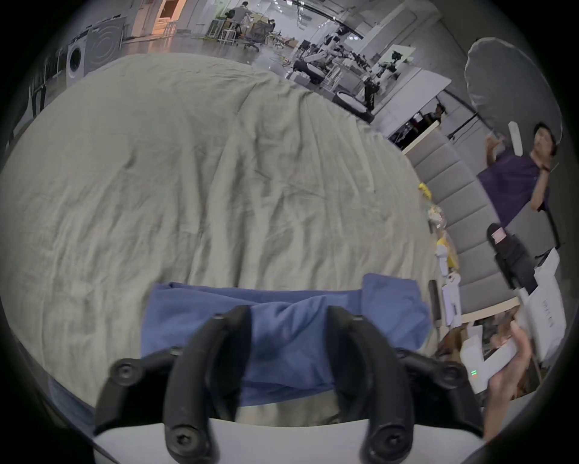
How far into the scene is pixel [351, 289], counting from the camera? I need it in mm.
256
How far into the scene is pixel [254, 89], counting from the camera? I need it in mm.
415
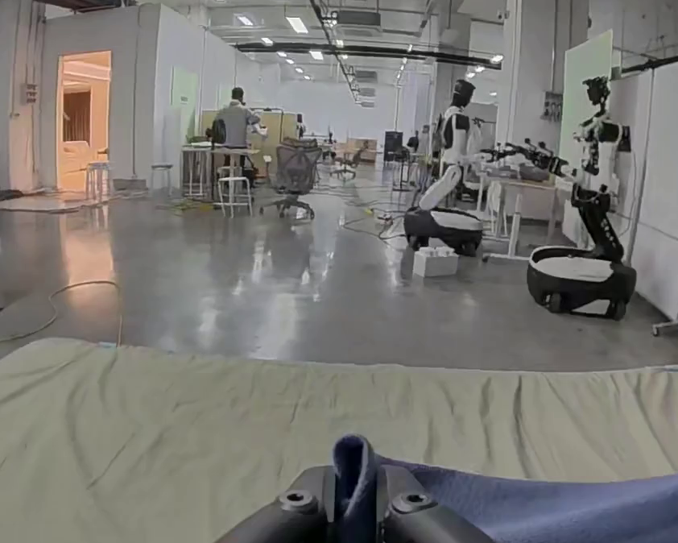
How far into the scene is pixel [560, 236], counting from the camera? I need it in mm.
4640
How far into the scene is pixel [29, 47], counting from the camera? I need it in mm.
5697
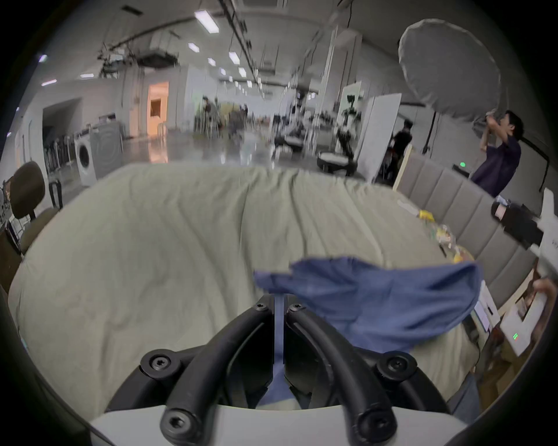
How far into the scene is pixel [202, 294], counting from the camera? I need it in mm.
250
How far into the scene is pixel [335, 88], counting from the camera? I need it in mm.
4221
